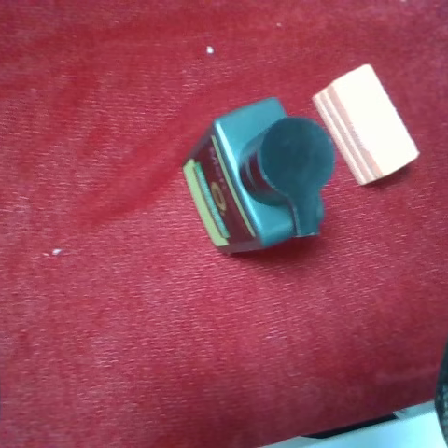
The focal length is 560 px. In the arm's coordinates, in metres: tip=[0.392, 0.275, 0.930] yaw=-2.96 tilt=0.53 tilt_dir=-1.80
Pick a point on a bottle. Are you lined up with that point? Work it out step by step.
Bottle: pixel (258, 170)
Where the gripper would land: (123, 306)
Gap right in the image ≈ 0.039 m
Gap up in the image ≈ 0.060 m
Image right, in the arm's axes = (cos(yaw), sin(yaw)) = (cos(-2.96), sin(-2.96)) = (-0.984, -0.181)
Image up, in the arm's axes = (-sin(yaw), cos(yaw)) = (0.181, -0.984)
Move = gap right × image right + gap up × image up = 0.039 × (-0.984, -0.181) + 0.060 × (0.181, -0.984) = (-0.028, -0.066) m
Target = tip + move = (0.392, 0.275) + (-0.028, -0.066) = (0.364, 0.209) m
Length of the move = √((-0.028)² + (-0.066)²) = 0.072 m
Lined up (within 0.02 m)? 0.072 ≥ 0.02, so no
